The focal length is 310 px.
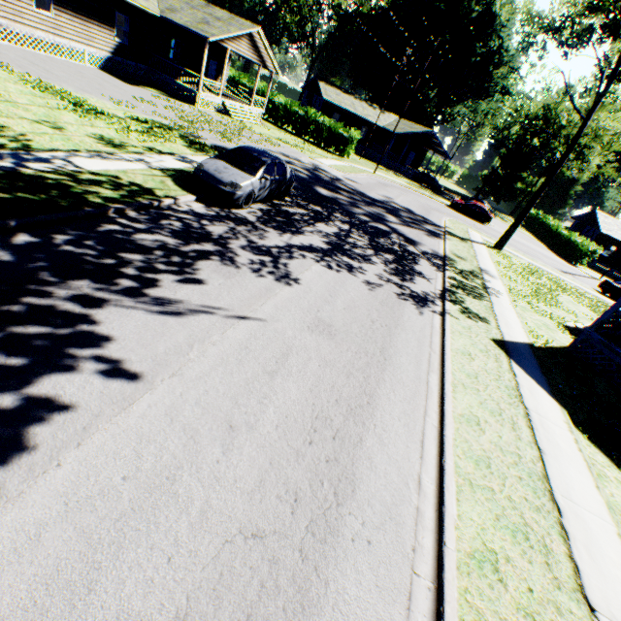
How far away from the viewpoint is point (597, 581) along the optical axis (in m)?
4.48

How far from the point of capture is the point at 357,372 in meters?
6.31

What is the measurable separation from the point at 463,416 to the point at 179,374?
546 cm

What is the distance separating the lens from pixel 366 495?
430 cm

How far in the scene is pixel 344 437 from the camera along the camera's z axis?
194 inches

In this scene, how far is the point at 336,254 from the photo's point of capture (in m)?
10.9

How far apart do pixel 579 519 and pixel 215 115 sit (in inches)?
1176

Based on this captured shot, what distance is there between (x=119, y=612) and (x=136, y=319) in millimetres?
3749

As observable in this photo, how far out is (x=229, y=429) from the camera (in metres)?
4.29

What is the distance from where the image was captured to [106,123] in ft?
41.9

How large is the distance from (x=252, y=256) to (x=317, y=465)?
5.76m

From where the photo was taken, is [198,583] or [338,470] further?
[338,470]

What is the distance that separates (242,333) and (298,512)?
10.4 ft

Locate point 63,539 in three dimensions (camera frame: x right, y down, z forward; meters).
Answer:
(-2.25, 2.09, 2.83)

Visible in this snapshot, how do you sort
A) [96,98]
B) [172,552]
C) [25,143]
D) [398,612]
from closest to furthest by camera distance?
[172,552]
[398,612]
[25,143]
[96,98]

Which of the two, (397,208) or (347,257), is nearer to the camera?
(347,257)

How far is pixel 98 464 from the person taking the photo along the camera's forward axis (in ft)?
11.1

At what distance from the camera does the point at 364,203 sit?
19750 mm

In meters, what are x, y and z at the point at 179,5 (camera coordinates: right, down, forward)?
(-10.10, -23.43, 23.84)

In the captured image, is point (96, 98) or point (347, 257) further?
point (96, 98)

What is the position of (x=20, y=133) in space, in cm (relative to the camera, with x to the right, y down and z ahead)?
(-847, -518, 908)

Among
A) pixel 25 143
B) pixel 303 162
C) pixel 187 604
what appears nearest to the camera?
pixel 187 604

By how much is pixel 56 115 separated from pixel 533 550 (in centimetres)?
1770
